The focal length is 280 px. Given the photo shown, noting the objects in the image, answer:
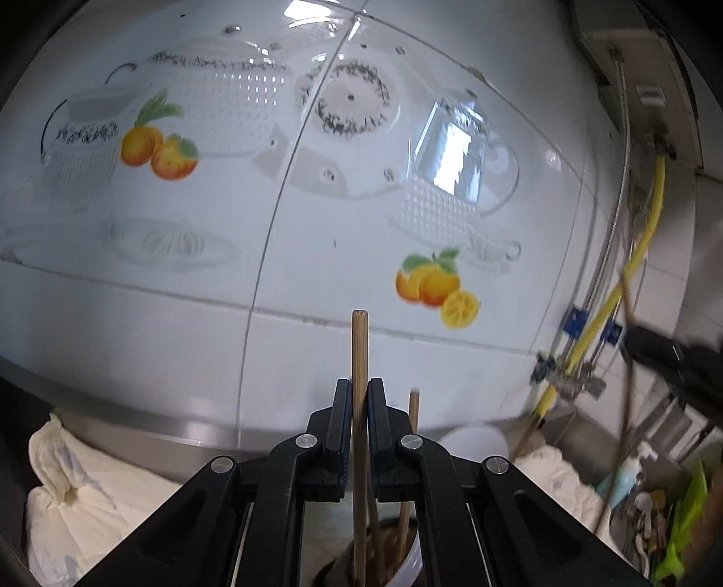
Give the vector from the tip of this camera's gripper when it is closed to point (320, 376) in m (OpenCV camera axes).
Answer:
(-0.030, 0.012, 0.071)

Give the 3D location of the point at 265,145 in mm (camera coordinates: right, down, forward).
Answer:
(-54, -95, 130)

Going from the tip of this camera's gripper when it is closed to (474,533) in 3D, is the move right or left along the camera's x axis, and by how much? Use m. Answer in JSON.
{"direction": "right", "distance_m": 0.025}

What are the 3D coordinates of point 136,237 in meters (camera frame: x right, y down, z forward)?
(-0.133, -0.045, 0.120)

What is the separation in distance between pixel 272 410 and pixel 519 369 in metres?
0.28

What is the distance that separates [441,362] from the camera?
0.24m

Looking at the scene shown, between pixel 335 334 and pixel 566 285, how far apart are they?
0.29m

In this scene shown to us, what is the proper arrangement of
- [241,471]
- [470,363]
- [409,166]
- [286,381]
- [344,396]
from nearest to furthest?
[241,471] < [344,396] < [409,166] < [286,381] < [470,363]

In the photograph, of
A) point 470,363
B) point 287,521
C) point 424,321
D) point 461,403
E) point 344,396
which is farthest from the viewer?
point 461,403

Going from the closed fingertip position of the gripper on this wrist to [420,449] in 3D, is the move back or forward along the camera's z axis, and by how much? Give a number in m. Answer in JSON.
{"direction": "back", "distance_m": 0.056}

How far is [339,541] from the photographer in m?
0.21

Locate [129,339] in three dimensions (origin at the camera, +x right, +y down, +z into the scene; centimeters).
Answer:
(-15.6, 1.7, 13.8)

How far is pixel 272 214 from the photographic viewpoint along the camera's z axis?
0.484 ft

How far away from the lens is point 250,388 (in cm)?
18.4

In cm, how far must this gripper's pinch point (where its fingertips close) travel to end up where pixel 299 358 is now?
7.3

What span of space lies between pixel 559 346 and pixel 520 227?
0.714 feet

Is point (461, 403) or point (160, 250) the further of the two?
point (461, 403)

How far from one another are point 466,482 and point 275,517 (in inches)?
2.04

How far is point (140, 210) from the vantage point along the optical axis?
0.12 meters

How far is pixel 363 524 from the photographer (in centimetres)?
10.2

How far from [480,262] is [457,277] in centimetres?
2.6

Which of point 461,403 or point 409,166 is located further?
point 461,403

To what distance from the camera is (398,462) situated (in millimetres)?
74

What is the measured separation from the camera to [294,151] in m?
0.14

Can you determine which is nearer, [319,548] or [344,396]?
[344,396]

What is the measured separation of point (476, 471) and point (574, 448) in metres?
0.59

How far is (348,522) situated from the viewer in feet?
0.75
